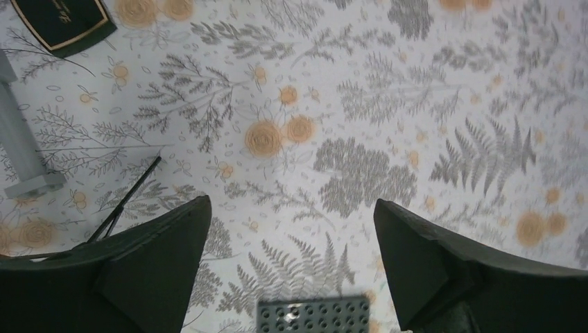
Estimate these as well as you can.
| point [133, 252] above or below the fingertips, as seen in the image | Below |
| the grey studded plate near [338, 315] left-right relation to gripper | Right |
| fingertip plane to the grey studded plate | 8 millimetres |
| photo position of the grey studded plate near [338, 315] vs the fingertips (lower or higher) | Lower |
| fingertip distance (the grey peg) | 247 millimetres |
